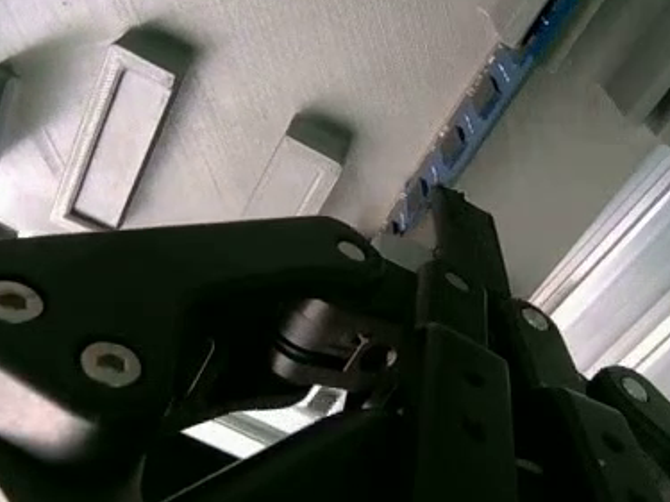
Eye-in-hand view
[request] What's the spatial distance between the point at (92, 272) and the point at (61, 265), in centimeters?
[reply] 0.4 cm
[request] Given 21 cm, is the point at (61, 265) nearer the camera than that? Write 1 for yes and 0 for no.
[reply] 1
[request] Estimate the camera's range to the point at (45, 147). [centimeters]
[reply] 20.7 cm
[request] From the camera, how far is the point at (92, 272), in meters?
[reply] 0.089 m
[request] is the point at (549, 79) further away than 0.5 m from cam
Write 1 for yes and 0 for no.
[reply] 0
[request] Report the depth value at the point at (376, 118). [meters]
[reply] 0.193 m
